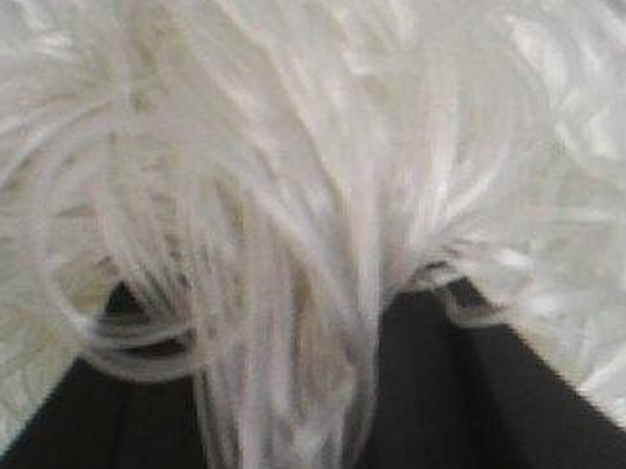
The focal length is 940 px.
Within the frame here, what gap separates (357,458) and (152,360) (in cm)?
2.2

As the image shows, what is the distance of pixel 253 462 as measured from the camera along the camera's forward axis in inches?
3.39

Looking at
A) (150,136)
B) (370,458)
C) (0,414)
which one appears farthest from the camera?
(0,414)

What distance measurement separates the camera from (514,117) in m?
0.126

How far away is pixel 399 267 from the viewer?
103mm

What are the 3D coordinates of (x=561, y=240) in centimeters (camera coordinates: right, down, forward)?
(3.5, 0.1, 13.3)

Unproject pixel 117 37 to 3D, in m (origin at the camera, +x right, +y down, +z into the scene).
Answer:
(-0.025, -0.025, 0.116)

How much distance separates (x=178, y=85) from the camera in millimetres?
107

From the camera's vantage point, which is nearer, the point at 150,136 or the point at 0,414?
the point at 150,136

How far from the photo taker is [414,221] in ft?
0.345

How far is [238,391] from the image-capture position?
0.090 meters

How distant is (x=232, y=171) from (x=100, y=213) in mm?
17

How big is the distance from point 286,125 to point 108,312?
2.7 centimetres

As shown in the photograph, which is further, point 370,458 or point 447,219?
point 447,219

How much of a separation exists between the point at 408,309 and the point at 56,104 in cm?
5.1

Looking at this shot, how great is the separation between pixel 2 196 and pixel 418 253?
0.052m

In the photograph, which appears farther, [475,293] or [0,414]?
[0,414]

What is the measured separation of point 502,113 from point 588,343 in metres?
0.038

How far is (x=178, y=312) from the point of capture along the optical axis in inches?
3.81

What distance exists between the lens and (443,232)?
108mm

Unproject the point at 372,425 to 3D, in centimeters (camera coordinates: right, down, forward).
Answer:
(0.5, 1.7, 8.8)

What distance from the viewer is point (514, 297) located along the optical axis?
120mm

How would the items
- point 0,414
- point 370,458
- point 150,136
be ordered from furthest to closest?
point 0,414 > point 150,136 > point 370,458
